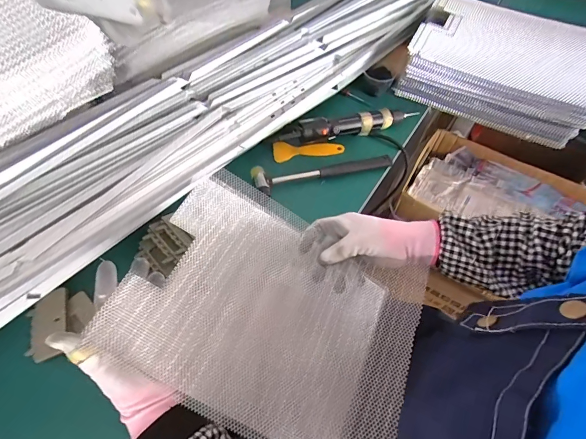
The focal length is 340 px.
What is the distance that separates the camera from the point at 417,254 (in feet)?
1.47

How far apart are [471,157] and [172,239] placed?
0.71 m

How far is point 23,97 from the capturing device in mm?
400

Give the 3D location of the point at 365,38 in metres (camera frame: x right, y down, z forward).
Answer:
(0.146, -0.365, 0.684)

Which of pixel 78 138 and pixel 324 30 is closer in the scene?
pixel 78 138

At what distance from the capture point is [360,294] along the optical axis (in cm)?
45.8

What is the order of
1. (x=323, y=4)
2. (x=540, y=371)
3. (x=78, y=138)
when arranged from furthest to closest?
(x=323, y=4) > (x=78, y=138) > (x=540, y=371)

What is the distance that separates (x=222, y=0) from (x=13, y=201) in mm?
486

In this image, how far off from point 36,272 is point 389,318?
0.45 m

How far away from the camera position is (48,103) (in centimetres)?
42.1

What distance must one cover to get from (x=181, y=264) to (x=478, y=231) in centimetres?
37.8

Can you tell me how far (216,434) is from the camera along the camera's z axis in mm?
354

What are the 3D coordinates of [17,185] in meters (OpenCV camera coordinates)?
(-0.368, -0.045, 0.453)

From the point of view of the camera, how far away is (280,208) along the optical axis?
1.493 feet

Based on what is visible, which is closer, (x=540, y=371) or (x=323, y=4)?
(x=540, y=371)

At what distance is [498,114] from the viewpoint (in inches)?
25.25

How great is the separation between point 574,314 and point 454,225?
206 mm

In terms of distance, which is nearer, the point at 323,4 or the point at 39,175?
the point at 39,175

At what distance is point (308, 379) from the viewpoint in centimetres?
41.7

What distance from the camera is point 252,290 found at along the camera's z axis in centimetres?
45.5

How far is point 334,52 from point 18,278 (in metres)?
0.61

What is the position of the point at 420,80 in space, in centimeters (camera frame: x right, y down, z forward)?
(24.5, -26.7, 65.3)

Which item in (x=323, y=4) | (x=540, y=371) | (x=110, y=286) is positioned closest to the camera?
(x=540, y=371)
